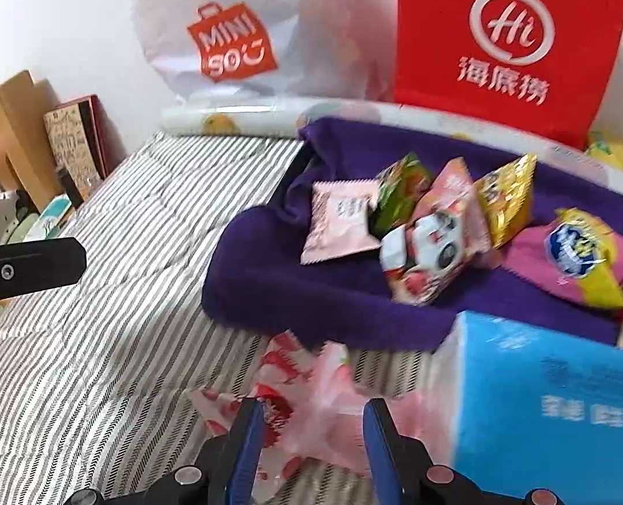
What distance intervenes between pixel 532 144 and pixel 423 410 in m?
0.281

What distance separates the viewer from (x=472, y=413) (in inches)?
4.55

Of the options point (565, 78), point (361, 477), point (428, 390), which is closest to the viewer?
point (361, 477)

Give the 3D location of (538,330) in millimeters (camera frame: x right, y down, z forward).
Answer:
(106, 32, 139)

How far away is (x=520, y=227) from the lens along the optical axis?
0.227 metres

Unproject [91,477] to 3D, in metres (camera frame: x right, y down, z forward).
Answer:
(-0.130, 0.123, 0.146)

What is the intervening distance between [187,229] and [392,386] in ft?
0.674

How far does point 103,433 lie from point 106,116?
2.238 feet

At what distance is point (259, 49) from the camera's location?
1.072 ft

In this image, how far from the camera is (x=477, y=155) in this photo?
303 millimetres

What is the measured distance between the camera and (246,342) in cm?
20.9

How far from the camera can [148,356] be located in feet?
0.672

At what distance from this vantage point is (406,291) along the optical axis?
7.81 inches

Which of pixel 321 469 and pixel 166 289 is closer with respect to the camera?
pixel 321 469

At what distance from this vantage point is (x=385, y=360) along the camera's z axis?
19.4cm

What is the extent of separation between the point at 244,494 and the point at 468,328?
0.117 m

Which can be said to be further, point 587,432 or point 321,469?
point 321,469

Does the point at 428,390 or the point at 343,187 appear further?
the point at 343,187

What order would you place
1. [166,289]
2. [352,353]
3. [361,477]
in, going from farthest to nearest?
[166,289] > [352,353] > [361,477]

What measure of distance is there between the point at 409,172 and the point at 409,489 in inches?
7.66

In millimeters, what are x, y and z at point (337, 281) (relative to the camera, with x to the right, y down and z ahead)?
(16, 19, 229)

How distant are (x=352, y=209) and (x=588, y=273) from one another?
0.168 m

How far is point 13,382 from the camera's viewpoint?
7.36 inches
